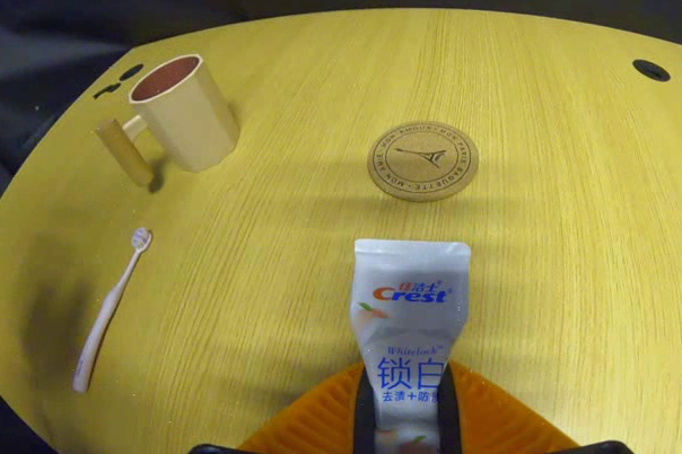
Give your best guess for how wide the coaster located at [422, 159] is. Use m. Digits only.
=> 0.098
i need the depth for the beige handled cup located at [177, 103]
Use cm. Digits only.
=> 26.4
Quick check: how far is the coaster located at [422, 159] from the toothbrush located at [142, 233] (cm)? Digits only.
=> 27.8
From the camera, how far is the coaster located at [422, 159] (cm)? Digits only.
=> 31.8
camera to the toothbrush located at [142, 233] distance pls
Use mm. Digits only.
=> 286
